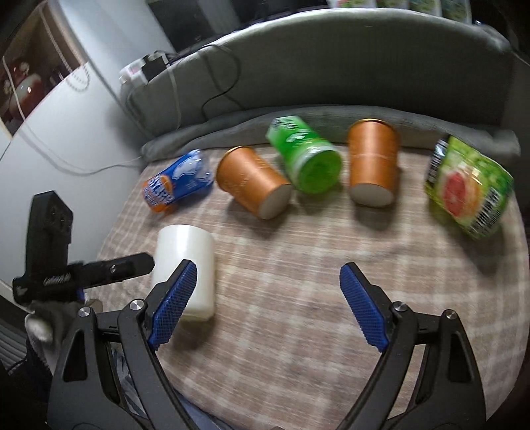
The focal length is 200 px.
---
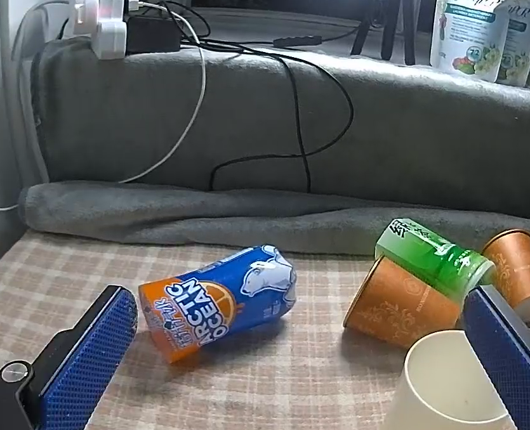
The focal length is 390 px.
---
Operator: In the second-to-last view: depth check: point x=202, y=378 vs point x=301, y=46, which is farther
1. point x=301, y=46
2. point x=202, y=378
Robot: 1.
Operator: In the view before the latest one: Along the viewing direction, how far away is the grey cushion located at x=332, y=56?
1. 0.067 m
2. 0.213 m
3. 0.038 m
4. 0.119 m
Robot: 2.
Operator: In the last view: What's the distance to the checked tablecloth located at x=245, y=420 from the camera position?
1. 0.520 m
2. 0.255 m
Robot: 2.
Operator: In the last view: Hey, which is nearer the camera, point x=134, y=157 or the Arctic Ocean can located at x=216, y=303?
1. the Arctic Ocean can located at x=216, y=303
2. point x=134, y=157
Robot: 1.
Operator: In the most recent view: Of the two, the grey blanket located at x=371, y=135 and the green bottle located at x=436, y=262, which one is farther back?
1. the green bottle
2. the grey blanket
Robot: 2.
